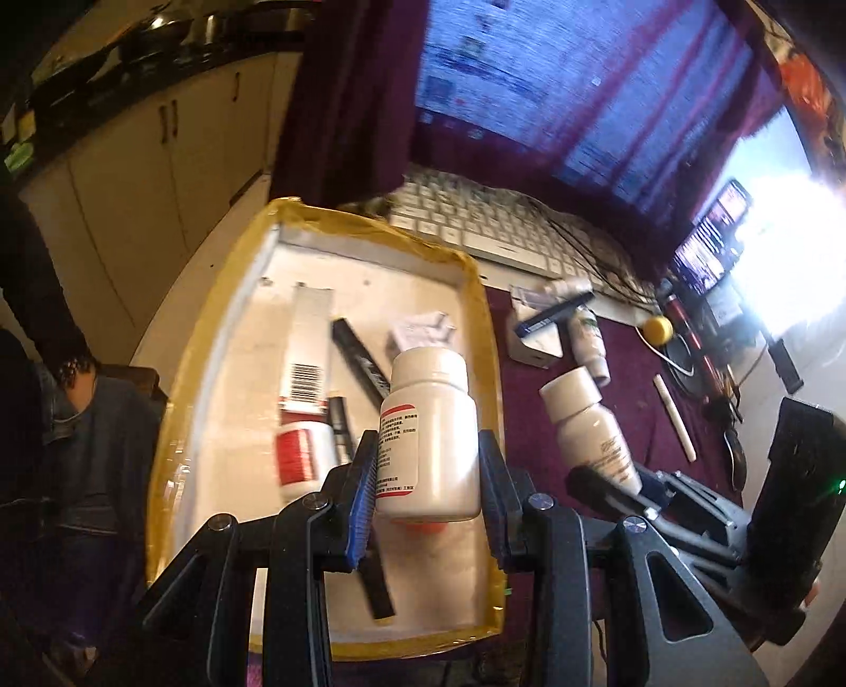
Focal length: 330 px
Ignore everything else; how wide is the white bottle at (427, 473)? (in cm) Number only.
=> 3.2
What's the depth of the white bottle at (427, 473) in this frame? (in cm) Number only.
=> 9.1
